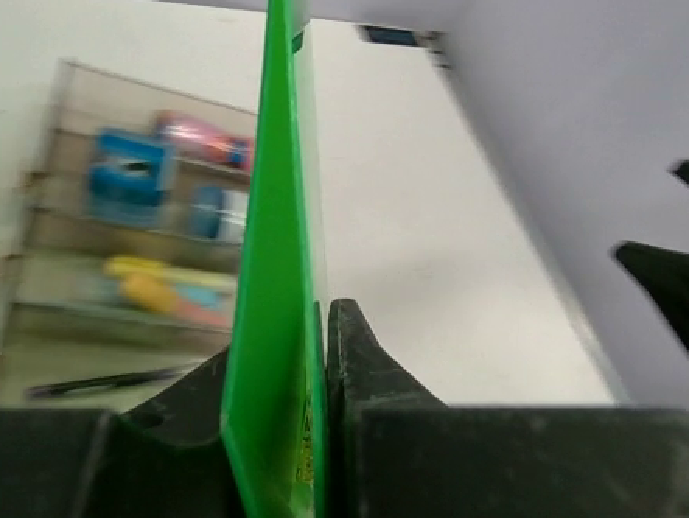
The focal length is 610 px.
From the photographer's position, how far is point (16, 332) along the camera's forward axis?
46.8 centimetres

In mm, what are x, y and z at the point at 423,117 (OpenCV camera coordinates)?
(108, -192, 824)

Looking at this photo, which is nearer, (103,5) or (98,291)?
(98,291)

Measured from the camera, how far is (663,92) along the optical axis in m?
0.708

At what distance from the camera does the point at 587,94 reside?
78.5 centimetres

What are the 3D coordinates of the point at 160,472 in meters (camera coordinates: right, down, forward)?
(-0.013, 0.015, 0.045)

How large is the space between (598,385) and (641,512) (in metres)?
0.767

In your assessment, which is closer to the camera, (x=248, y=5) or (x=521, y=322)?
(x=521, y=322)

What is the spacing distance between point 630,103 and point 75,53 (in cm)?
64.0

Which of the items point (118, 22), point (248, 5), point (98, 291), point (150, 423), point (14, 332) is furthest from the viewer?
point (248, 5)

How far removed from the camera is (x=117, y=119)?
595mm

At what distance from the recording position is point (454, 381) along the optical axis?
63.6 centimetres

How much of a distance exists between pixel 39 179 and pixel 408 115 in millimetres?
473

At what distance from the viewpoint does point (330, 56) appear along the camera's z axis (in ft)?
2.624

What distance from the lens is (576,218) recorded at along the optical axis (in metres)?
0.824

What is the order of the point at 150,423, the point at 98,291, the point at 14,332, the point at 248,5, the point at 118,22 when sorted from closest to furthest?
the point at 150,423 → the point at 14,332 → the point at 98,291 → the point at 118,22 → the point at 248,5

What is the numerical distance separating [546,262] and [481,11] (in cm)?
39.5

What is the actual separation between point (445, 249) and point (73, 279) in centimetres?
40.8

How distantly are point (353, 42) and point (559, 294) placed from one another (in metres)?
0.435

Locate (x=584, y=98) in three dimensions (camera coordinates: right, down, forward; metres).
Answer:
(0.312, -0.209, 0.791)

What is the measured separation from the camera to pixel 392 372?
9.7 cm

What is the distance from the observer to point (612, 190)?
0.777m

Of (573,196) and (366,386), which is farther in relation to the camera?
(573,196)
